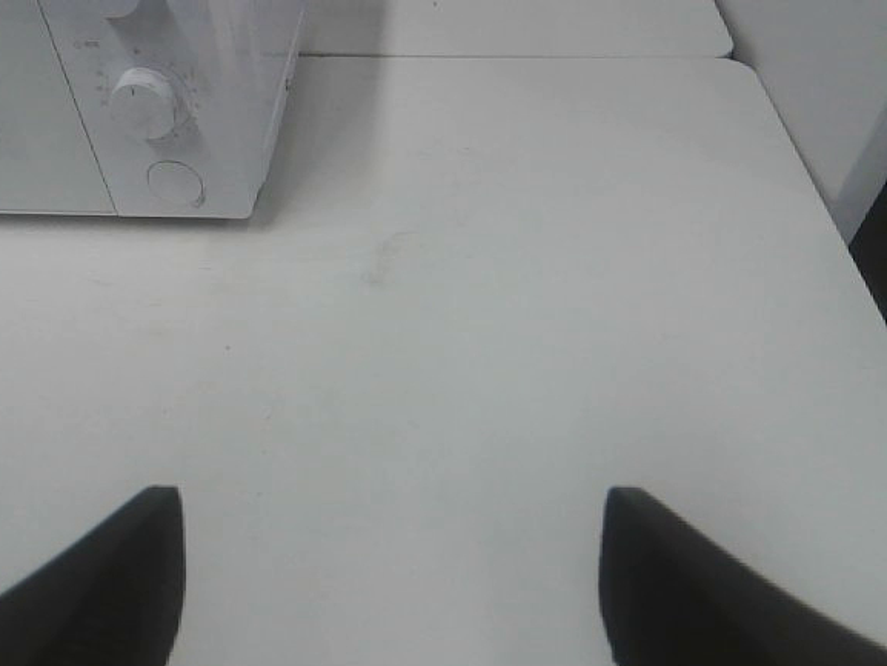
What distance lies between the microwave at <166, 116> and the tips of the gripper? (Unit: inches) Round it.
15
